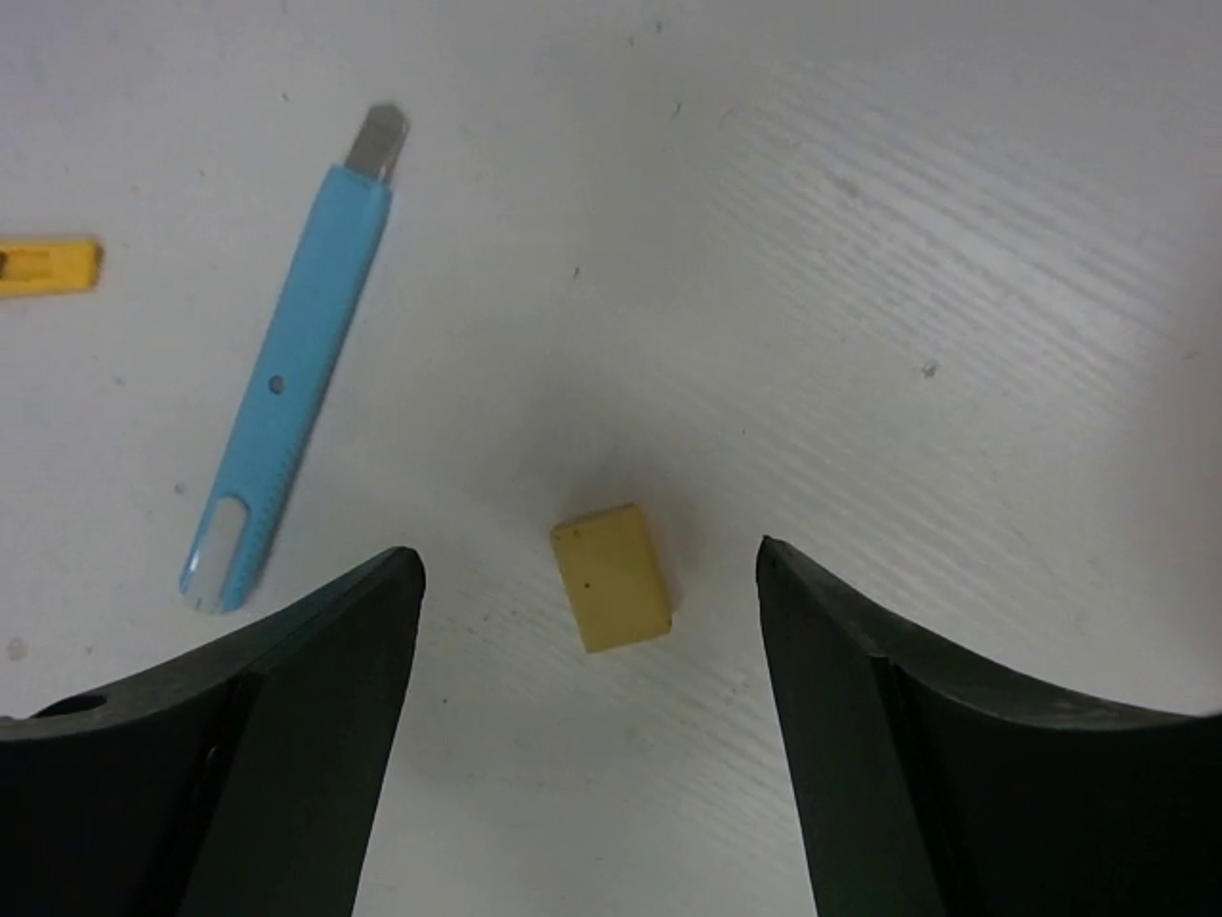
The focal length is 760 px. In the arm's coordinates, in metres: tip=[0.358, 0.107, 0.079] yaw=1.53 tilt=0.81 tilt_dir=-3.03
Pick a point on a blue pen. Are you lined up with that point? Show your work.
Blue pen: at (287, 411)
Going straight down, the gripper lands at: (615, 533)
Offset right in the image ≈ -0.085 m
Offset up in the image ≈ 0.031 m
Image right, in the arm's axes = (cos(yaw), sin(yaw)) = (cos(1.53), sin(1.53)) = (0.041, 0.999)
Image up, in the arm's axes = (-sin(yaw), cos(yaw)) = (-0.999, 0.041)
Move = offset right × image right + offset up × image up = -0.085 × (0.041, 0.999) + 0.031 × (-0.999, 0.041) = (-0.034, -0.084) m
Target = tip + move = (0.358, 0.107) + (-0.034, -0.084) = (0.324, 0.023) m
Length of the move = √((-0.034)² + (-0.084)²) = 0.091 m
Lined up (within 0.02 m)? 0.091 ≥ 0.02, so no
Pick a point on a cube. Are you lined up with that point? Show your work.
Cube: at (611, 577)
Going straight down, the gripper lands at: (615, 533)
Offset right in the image ≈ -0.001 m
Offset up in the image ≈ -0.011 m
Image right, in the arm's axes = (cos(yaw), sin(yaw)) = (cos(1.53), sin(1.53)) = (0.041, 0.999)
Image up, in the arm's axes = (-sin(yaw), cos(yaw)) = (-0.999, 0.041)
Move = offset right × image right + offset up × image up = -0.001 × (0.041, 0.999) + (-0.011) × (-0.999, 0.041) = (0.011, -0.001) m
Target = tip + move = (0.358, 0.107) + (0.011, -0.001) = (0.369, 0.106) m
Length of the move = √(0.011² + (-0.001)²) = 0.011 m
Lined up (within 0.02 m)? 0.011 < 0.02, so yes
